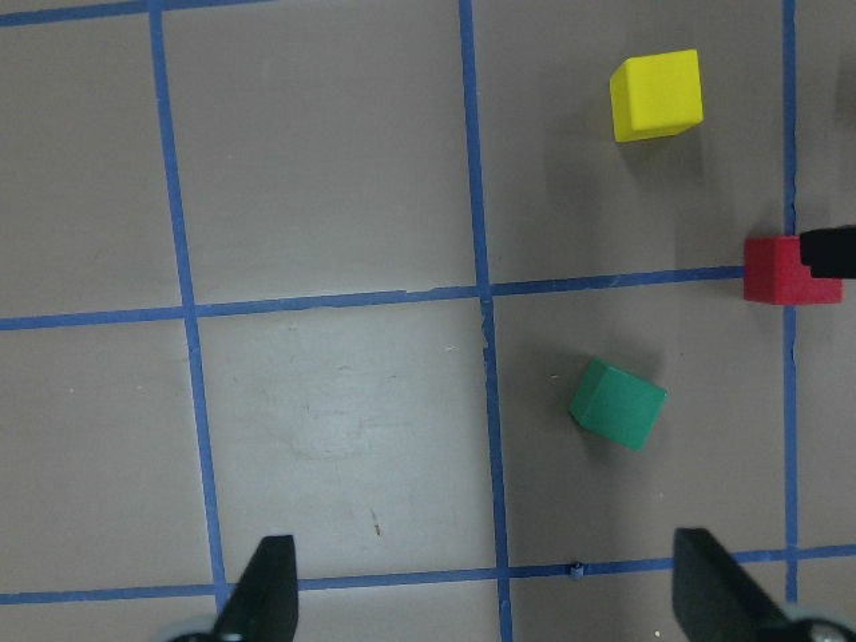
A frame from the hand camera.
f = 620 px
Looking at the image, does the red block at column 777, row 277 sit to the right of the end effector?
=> Yes.
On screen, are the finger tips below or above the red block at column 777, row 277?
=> In the image, the finger tips are below the red block at column 777, row 277.
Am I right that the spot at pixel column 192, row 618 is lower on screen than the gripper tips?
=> Yes.
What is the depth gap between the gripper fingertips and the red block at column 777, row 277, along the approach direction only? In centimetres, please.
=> About 29.1 centimetres along the axis.
